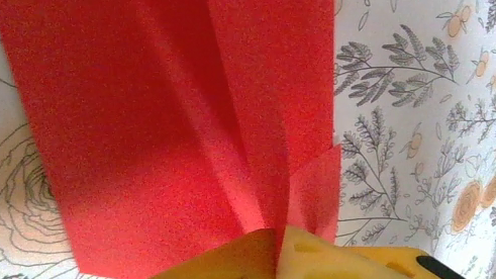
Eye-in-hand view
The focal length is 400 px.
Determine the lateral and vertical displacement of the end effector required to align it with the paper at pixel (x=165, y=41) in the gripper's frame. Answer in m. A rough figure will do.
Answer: left: 0.03 and up: 0.04
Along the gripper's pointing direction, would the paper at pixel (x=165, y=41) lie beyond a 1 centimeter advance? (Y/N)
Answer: Y
